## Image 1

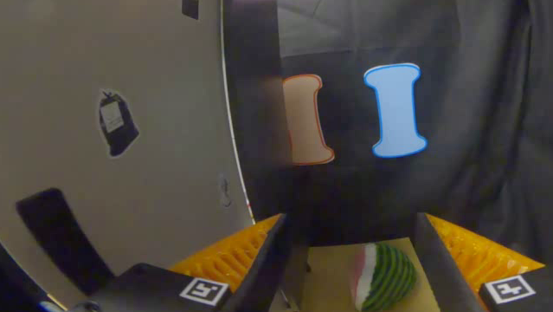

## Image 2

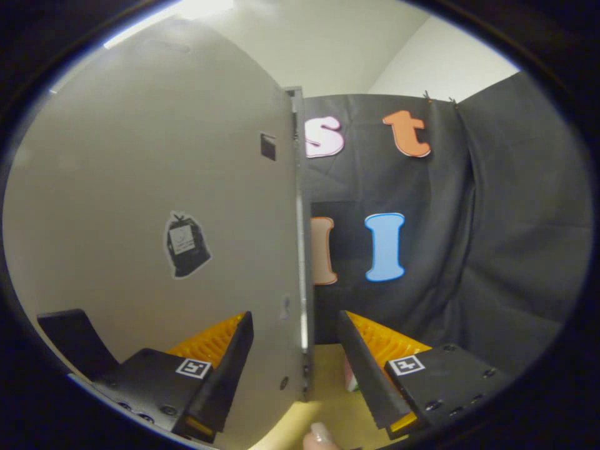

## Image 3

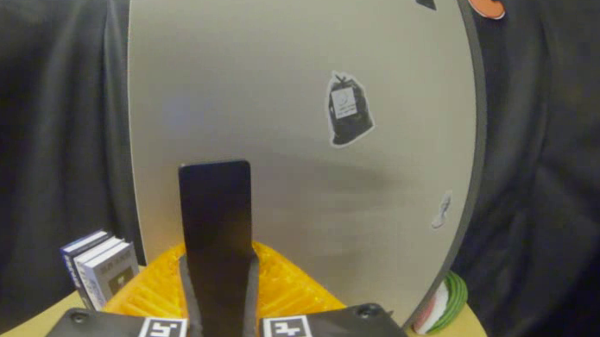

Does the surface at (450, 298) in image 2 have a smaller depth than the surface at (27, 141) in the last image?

No

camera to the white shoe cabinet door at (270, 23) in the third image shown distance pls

15.1cm

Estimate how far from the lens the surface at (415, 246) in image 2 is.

71.5cm

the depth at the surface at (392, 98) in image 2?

71.9cm

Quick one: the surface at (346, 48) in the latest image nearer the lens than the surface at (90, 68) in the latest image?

Yes

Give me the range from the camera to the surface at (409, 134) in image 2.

70.9cm

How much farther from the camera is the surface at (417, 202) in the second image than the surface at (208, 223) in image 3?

58.5cm

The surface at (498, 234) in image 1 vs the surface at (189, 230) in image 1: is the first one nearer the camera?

No

